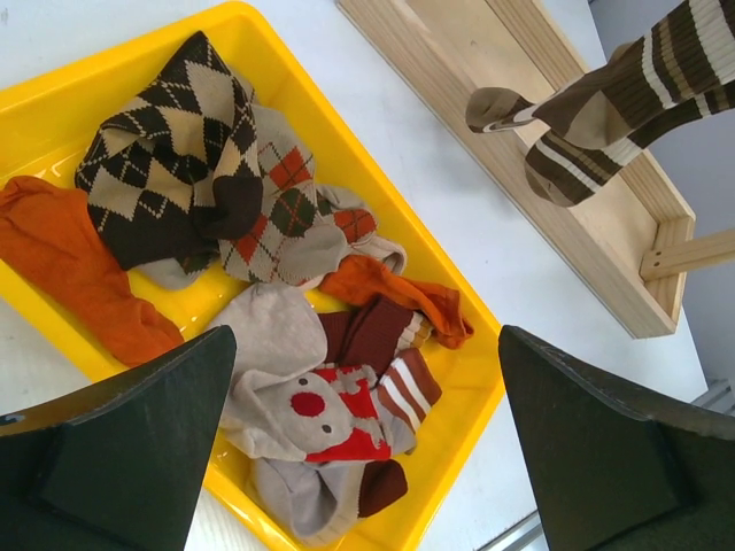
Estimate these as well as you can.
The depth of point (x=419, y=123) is 19.1 inches.
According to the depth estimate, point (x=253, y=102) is 14.2 inches from the camera.
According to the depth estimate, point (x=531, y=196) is 20.5 inches from the camera.
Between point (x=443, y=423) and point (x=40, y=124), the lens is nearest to point (x=40, y=124).
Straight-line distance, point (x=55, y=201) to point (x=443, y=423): 12.7 inches.
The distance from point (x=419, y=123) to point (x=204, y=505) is 16.0 inches.
